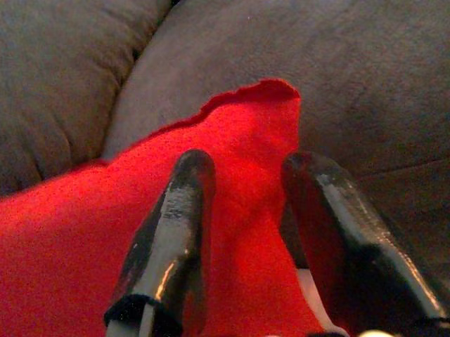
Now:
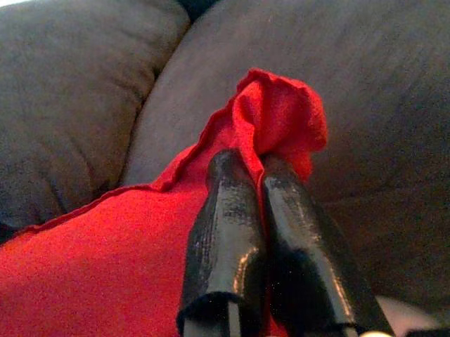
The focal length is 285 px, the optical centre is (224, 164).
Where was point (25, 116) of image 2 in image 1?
[7, 88]
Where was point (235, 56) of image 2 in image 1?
[214, 49]
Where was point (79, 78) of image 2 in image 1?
[60, 55]
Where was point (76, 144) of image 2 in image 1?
[58, 120]
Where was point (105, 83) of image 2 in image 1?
[86, 62]
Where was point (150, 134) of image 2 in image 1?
[129, 116]
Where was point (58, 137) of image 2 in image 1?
[40, 112]
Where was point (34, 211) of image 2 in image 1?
[15, 181]
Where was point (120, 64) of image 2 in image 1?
[101, 45]
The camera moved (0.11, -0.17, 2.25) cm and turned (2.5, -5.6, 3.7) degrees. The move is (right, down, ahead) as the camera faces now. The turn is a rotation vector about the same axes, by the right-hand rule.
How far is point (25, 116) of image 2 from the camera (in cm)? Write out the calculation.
Match in image 1: (7, 88)
Lens distortion: small
Without the rotation = (7, 88) rotated by (-2.5, 5.6, -3.7) degrees = (46, 118)
Parallax in x = 46 - 25 = 21 px
Pixels from centre = 46 - 224 = -178 px
Depth = (focal length × move right - pixels from centre × move ahead) / parallax = (285 × 0.11 - (-178) × 2.25) / 21 = (31.35 - (-400.5)) / 21 = 431.85 / 21 = 20.6 cm
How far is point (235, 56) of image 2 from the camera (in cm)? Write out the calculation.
Match in image 1: (214, 49)
Lens distortion: small
Without the rotation = (214, 49) rotated by (-2.5, 5.6, -3.7) degrees = (235, 63)
Parallax in y = 63 - 56 = 7 px, too small to triangulate
Depth ≈ 26.5 cm
